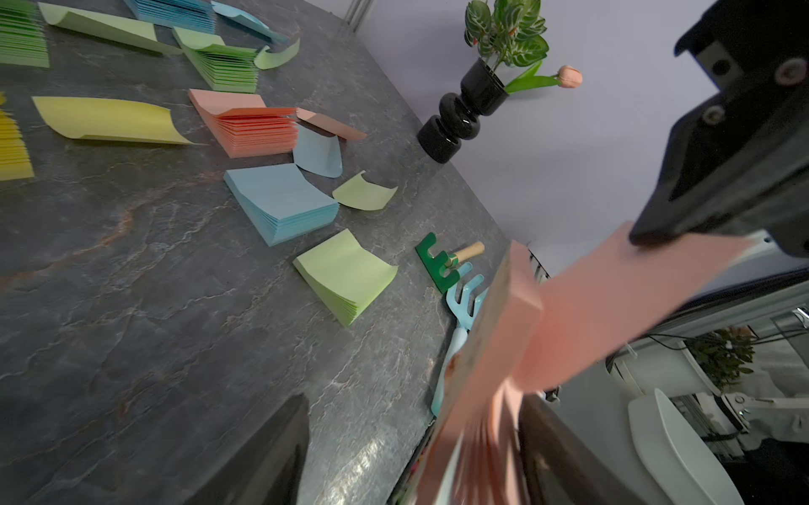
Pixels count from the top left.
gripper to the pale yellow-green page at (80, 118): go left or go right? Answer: Left
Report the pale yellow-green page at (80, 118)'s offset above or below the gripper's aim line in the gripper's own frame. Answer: Up by 74 mm
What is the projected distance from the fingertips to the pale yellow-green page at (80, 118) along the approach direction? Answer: 162 mm
